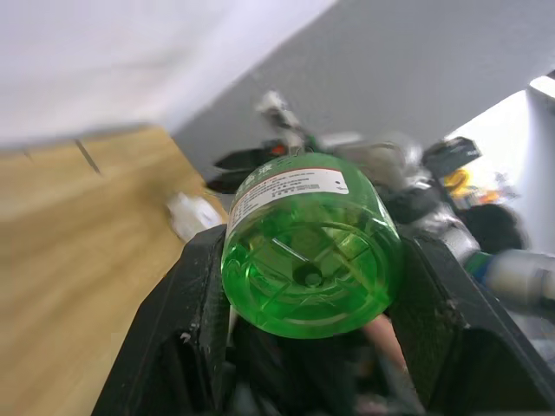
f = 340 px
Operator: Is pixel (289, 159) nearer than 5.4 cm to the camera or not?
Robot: No.
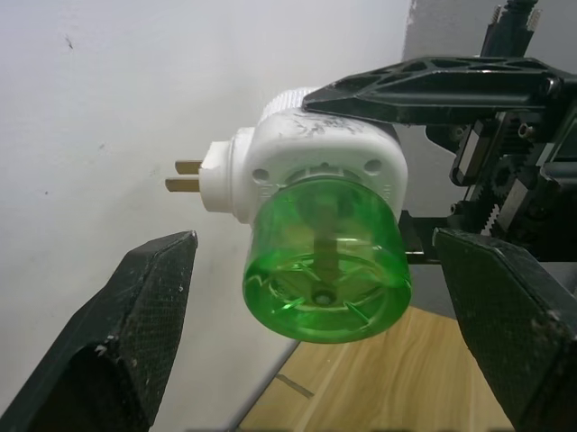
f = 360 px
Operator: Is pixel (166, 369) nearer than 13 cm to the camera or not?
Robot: Yes.
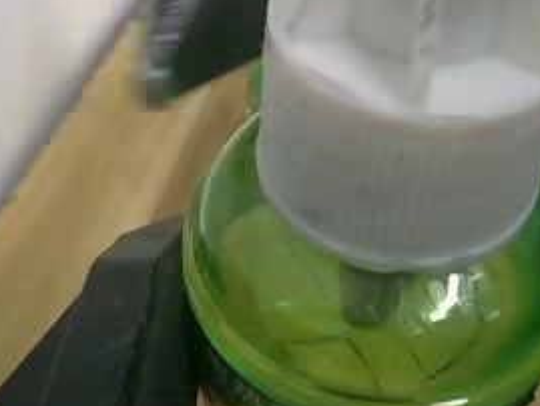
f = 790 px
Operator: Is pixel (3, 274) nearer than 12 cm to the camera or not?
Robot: No.
